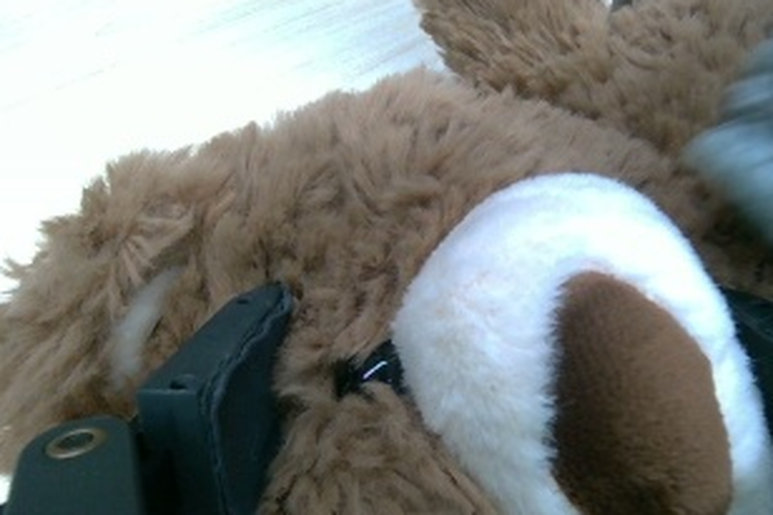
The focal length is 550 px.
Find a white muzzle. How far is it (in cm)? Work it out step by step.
Position in the image: (505, 305)
Endpoints: (487, 491), (726, 309)
Size in the image = √((726 − 487)² + (491 − 309)²) = 300 px
True size ≈ 4.5 cm
Depth = focal length × true size / size in the image = 550 × 4.5 / 300 = 8.2 cm
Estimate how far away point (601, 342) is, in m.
0.073
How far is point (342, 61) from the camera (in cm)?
18.9
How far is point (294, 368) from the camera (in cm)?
8.9
